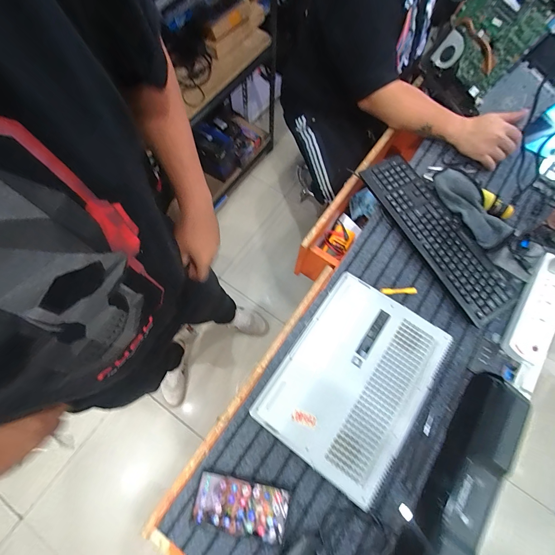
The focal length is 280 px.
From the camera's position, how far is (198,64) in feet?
3.529

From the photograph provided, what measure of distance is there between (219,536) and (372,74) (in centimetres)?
115.8

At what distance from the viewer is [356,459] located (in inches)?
19.67

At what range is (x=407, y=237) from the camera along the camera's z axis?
26.00 inches

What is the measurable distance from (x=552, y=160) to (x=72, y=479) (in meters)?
2.058

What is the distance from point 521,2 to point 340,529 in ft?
3.822

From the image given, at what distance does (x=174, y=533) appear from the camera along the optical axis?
48.5 centimetres

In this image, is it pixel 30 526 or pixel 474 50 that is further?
pixel 30 526

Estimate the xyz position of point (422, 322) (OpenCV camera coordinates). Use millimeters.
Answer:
(301, 94, 584)

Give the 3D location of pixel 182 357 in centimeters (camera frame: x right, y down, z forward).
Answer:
(-43.5, 36.7, 128.0)

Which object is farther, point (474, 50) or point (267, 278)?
point (267, 278)

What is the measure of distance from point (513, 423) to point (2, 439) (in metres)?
0.752

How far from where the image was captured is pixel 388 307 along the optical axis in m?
0.594

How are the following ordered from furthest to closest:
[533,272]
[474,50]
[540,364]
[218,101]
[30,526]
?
[218,101] > [30,526] > [474,50] > [533,272] > [540,364]

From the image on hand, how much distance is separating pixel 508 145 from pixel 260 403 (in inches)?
32.55

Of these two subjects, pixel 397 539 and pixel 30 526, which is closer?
pixel 397 539

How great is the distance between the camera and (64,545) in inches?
43.59

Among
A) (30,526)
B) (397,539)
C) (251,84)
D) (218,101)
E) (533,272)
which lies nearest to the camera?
(397,539)

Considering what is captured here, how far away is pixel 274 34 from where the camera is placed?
3.932 ft

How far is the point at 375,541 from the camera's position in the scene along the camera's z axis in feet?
1.569

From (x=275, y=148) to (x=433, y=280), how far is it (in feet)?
4.443

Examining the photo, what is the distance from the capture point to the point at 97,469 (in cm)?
123.5

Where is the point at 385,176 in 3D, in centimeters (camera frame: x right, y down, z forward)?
(27.3, -25.7, 71.1)
